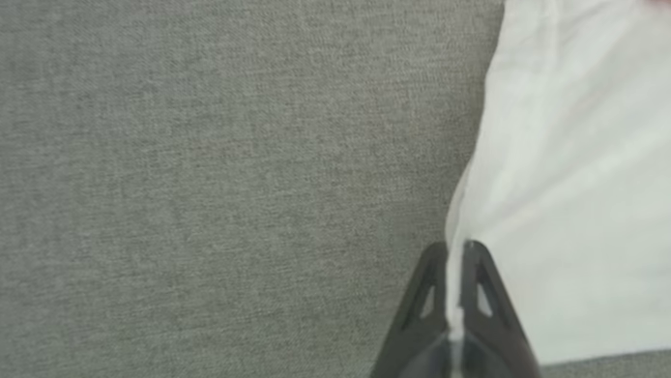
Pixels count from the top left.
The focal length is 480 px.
Prompt: What's the depth to pixel column 203, row 281?
1: 14.9cm
2: 3.3cm
3: 9.0cm
4: 5.5cm
Response: 1

Prompt: How far does the camera sit from pixel column 128, row 295?
1: 6.4cm
2: 14.9cm
3: 22.8cm
4: 9.7cm
Response: 2

Prompt: what's the real distance pixel column 128, row 295 to pixel column 93, row 221
1: 4.2cm
2: 2.3cm
3: 1.3cm
4: 7.7cm
Response: 2

Prompt: How far back from the lens is pixel column 550, row 214?
1: 30.5cm
2: 14.0cm
Response: 2

